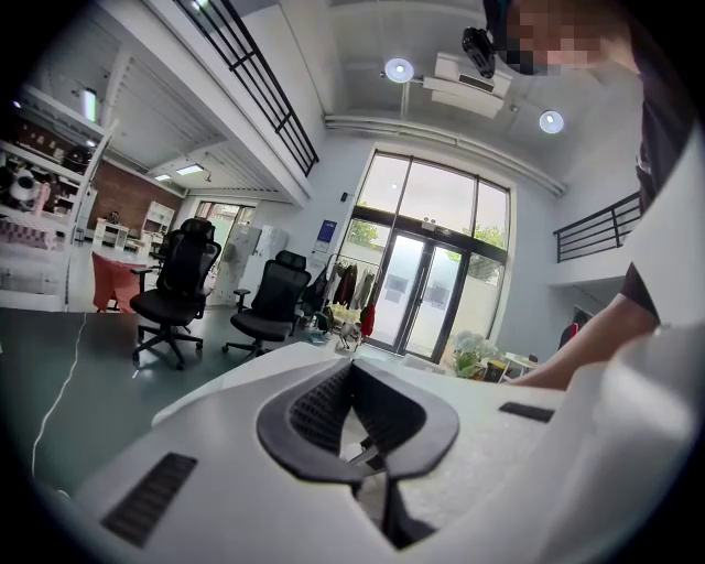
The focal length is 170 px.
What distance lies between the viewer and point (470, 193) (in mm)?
3224

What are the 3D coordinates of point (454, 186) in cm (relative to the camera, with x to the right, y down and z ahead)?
(245.9, -223.1, 330.2)

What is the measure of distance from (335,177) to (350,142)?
1.207 metres

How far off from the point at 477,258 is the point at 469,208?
3.880 feet

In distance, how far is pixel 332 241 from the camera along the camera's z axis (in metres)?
3.267

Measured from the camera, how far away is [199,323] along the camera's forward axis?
1747 millimetres

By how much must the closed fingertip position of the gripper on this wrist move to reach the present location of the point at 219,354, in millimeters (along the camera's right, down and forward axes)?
(-1368, 717, 1254)

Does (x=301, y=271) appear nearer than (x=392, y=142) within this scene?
Yes

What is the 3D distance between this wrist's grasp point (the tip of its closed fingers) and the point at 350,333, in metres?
2.780

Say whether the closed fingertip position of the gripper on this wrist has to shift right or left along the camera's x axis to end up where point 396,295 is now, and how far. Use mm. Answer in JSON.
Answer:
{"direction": "right", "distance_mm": 887}

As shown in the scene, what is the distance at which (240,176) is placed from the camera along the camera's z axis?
305.7 cm

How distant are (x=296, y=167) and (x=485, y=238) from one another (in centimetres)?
419.8

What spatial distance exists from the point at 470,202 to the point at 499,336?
119.08 inches

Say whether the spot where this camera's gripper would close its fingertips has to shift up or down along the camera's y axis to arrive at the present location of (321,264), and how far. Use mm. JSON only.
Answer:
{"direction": "up", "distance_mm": 346}

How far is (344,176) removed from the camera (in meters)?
3.414

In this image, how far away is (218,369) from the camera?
3.786 feet

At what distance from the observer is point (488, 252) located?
301.2 centimetres

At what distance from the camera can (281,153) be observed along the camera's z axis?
2.187 metres

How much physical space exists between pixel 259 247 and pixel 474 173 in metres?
5.373

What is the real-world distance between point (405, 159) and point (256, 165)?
344.0cm

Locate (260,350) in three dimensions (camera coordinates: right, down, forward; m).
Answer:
(-0.890, 0.698, 1.434)

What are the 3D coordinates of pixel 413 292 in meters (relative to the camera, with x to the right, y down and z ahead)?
(1.251, 0.259, 3.227)

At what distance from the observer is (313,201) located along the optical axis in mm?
3444
